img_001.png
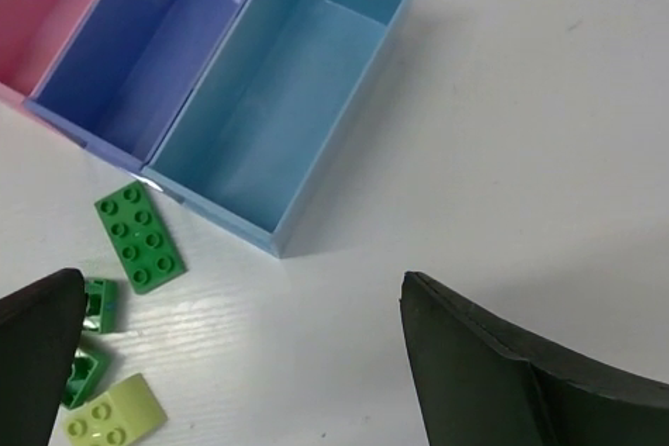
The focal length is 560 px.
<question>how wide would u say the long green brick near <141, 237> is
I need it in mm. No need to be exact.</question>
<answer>33 millimetres.</answer>
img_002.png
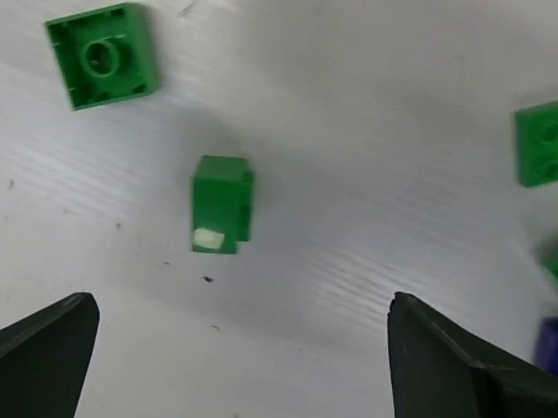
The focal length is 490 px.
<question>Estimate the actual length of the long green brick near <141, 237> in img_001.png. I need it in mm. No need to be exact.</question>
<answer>64 millimetres.</answer>
